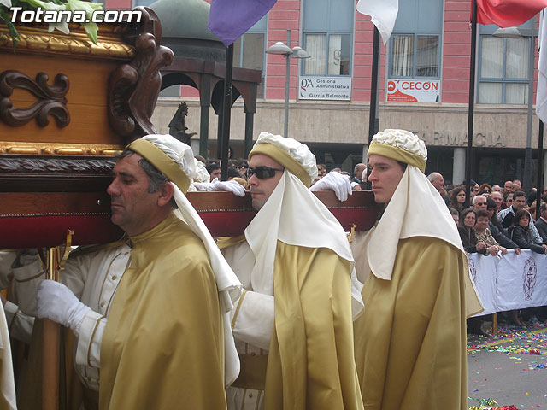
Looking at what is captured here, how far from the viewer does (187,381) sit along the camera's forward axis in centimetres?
332

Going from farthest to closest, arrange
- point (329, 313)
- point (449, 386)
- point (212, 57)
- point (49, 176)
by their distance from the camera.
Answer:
1. point (212, 57)
2. point (449, 386)
3. point (329, 313)
4. point (49, 176)

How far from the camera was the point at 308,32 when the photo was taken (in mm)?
26453

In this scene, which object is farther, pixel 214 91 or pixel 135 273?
pixel 214 91

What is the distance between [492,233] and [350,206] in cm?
651

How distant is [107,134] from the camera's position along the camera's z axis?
359 cm

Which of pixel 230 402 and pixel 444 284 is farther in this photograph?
pixel 444 284

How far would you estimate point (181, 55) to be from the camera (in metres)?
10.9

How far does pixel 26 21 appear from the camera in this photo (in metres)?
3.23

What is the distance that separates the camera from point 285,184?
448 centimetres

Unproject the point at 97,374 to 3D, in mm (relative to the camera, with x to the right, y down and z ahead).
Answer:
(-779, 748, 3574)

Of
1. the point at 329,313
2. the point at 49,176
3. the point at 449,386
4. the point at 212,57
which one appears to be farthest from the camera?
the point at 212,57

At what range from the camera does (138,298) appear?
3434 millimetres

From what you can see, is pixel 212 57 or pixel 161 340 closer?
pixel 161 340

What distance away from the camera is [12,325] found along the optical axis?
3.73 metres

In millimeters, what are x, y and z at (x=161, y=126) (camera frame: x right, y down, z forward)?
(-3561, -2478, 25672)

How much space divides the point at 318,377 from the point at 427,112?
22608mm

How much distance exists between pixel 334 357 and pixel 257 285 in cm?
56

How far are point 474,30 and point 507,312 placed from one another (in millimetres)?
4320

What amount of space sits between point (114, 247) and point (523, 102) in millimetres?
24701

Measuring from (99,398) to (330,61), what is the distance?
932 inches

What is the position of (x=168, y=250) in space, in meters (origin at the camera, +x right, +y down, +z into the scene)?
(-0.45, 0.20, 3.51)

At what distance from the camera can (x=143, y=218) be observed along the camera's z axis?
359cm
